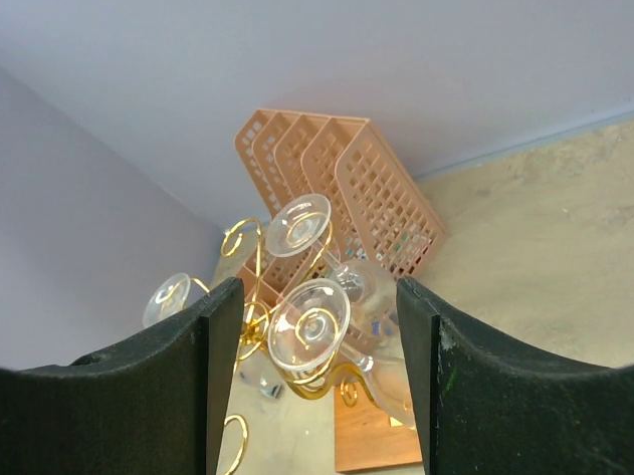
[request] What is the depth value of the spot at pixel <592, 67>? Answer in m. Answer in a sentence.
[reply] I'd say 0.571 m.
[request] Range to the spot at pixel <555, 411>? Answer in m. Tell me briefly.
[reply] Approximately 0.051 m.
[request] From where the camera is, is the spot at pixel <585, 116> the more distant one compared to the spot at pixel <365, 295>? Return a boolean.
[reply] True
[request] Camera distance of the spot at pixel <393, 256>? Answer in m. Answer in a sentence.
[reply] The camera is 0.611 m from the spot at pixel <393, 256>.
